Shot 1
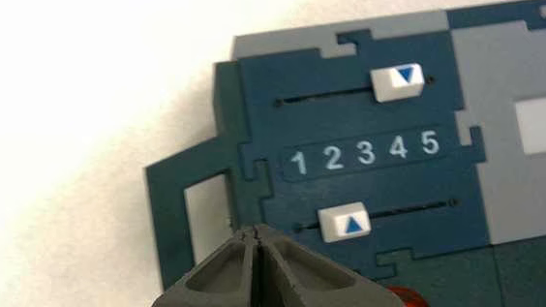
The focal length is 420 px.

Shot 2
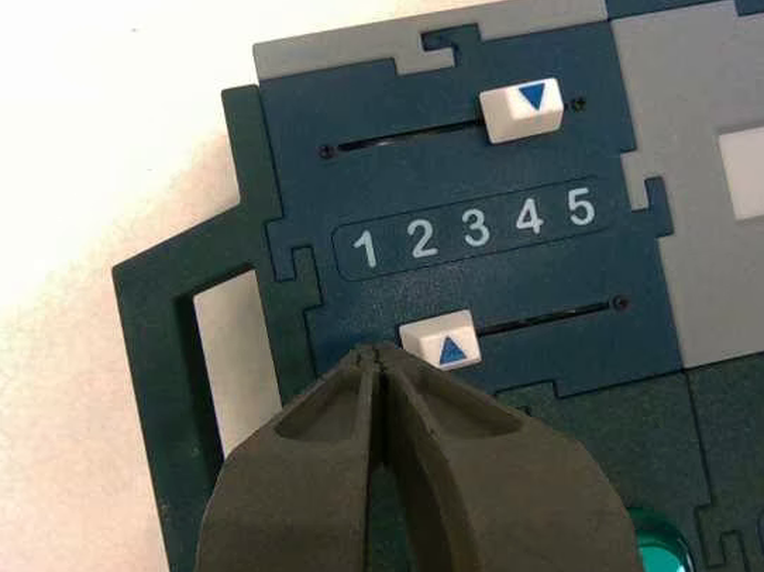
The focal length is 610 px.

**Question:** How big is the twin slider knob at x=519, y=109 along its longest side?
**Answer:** 0.8 inches

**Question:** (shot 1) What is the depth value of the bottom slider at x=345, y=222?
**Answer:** 6.6 inches

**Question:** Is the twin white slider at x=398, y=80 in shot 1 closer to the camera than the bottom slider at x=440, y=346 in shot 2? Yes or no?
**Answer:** no

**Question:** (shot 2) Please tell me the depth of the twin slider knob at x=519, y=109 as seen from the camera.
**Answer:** 6.0 inches

